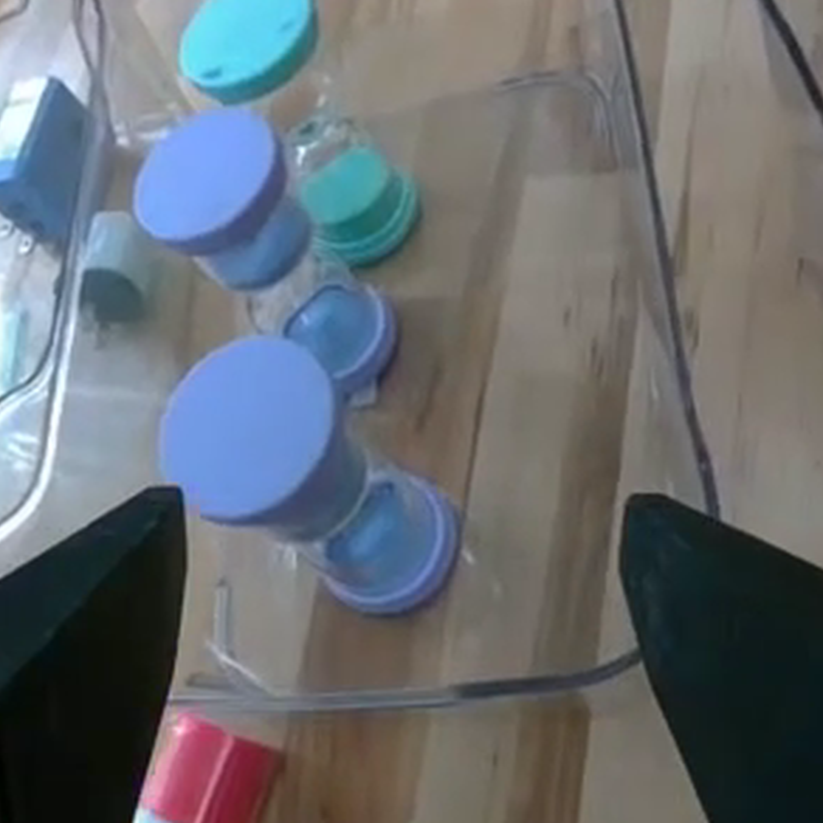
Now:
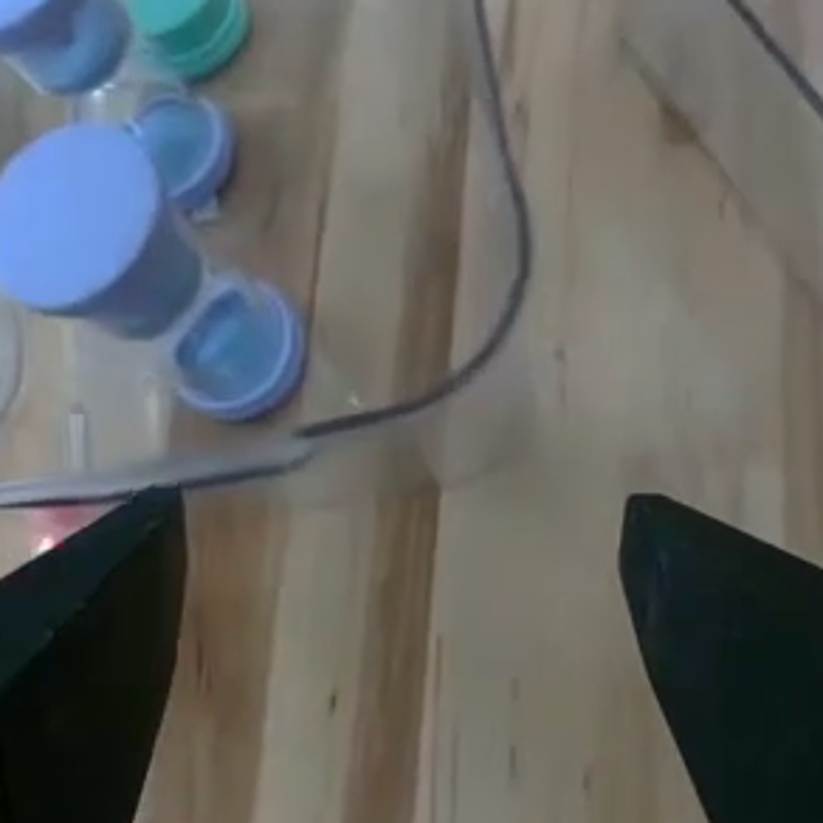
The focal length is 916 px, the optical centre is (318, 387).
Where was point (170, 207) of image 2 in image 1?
[341, 415]
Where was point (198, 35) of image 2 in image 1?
[368, 226]
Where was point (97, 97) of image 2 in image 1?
[270, 289]
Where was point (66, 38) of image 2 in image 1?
[248, 239]
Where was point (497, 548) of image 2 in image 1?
[650, 788]
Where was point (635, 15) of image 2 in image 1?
[814, 232]
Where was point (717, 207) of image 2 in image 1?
out of view
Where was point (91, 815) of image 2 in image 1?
on the gripper
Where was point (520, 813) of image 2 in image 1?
out of view
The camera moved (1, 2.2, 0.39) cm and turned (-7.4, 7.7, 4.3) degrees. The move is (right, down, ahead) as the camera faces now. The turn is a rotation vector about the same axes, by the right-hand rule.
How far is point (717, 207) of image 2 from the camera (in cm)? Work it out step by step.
Match in image 1: out of view, so can't triangulate
Depth by eye ≈ 25.6 cm
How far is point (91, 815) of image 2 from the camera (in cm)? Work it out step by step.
Match in image 1: it moves with the camera, so can't triangulate
Depth by eye ≈ 7.8 cm
